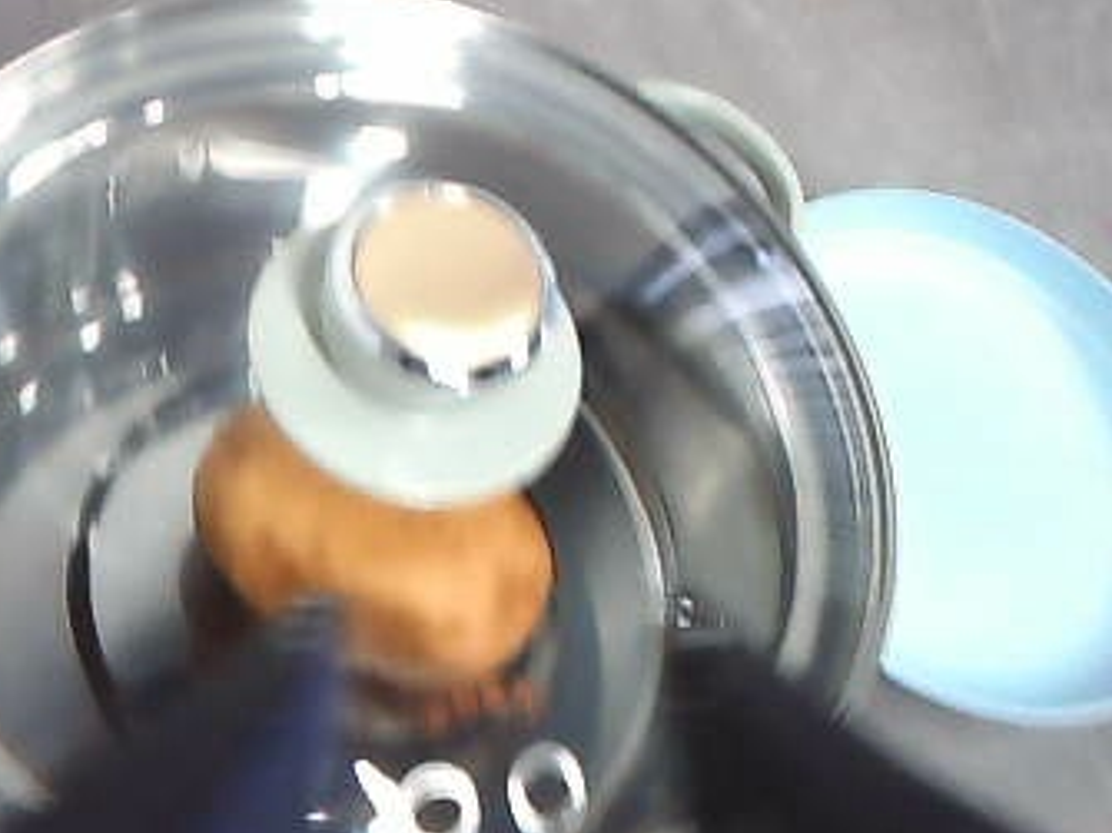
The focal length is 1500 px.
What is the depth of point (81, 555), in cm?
40.4
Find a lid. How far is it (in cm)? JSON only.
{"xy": [78, 306], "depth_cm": 36.9}
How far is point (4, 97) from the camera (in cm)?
34.8
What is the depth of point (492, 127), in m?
0.40
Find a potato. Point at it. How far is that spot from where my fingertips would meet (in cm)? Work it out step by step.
Where the fingertips would meet: pixel (502, 641), depth ≈ 13.3 cm
Potato: pixel (383, 562), depth ≈ 33.8 cm
Ahead = object depth - fingertip depth = 33.8 - 13.3 = 20.5 cm
Right of the fingertips ≈ -2.7 cm
Down from the fingertips ≈ 2.4 cm
Total distance = √(ahead² + right² + down²) = √(20.5² + (-2.7)² + 2.4²) = 20.8 cm
